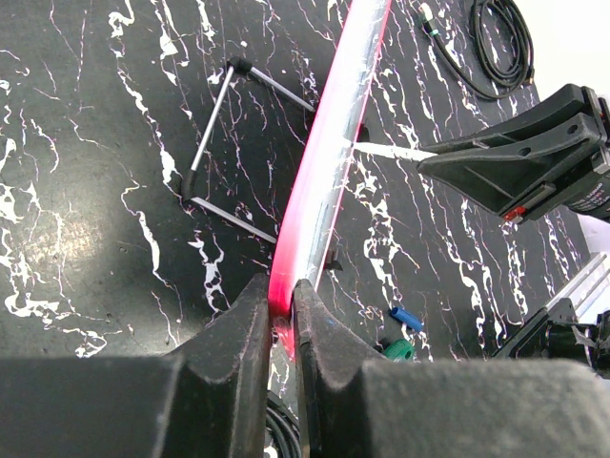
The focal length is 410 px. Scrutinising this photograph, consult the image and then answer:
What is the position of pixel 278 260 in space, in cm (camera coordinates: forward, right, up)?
(11.4, -0.7, -0.9)

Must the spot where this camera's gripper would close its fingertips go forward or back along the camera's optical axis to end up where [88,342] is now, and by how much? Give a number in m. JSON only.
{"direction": "forward", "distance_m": 0.135}

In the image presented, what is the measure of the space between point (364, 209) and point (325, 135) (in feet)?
1.144

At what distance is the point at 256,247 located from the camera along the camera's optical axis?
14.80 inches

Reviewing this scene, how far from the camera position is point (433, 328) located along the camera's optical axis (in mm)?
498

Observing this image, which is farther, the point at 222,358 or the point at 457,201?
the point at 457,201

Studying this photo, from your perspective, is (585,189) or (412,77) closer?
(585,189)

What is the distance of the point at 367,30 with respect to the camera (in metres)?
0.141

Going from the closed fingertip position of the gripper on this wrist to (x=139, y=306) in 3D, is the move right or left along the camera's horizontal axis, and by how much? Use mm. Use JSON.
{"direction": "left", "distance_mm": 117}

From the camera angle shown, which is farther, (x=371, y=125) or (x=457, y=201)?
(x=457, y=201)

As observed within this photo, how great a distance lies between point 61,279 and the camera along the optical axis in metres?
0.280

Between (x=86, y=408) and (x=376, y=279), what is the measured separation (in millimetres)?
439

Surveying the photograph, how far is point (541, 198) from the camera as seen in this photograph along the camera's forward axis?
0.333 metres

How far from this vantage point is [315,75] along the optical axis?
1.486 ft

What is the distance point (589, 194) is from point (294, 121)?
26.5cm

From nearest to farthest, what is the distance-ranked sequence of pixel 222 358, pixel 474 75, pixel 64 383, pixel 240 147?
pixel 64 383 → pixel 222 358 → pixel 240 147 → pixel 474 75

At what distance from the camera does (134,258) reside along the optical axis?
31.2cm

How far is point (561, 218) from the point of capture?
74.2cm

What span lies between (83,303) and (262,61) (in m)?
0.281

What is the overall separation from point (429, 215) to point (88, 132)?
39.4 centimetres

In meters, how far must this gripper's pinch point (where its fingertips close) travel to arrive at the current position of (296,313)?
0.045

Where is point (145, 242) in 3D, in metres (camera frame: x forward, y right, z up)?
(0.318, -0.126, -0.011)

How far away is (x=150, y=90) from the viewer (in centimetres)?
34.0

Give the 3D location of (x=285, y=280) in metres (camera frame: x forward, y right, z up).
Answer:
(0.115, -0.006, -0.014)

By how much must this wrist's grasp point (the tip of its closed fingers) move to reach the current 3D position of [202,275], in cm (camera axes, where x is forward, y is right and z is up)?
(19.3, -7.7, -2.0)

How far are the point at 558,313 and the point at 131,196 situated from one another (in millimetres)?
660

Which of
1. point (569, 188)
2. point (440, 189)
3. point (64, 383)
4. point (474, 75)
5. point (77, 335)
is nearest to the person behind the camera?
point (64, 383)
